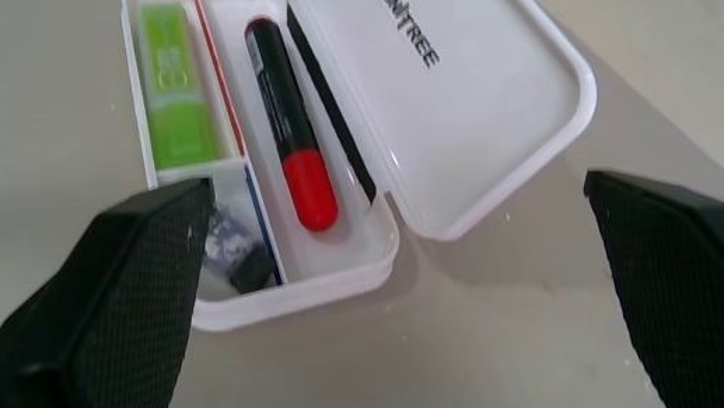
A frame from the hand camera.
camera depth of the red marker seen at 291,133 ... 0.249 meters.
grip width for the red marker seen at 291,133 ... 0.017 meters.
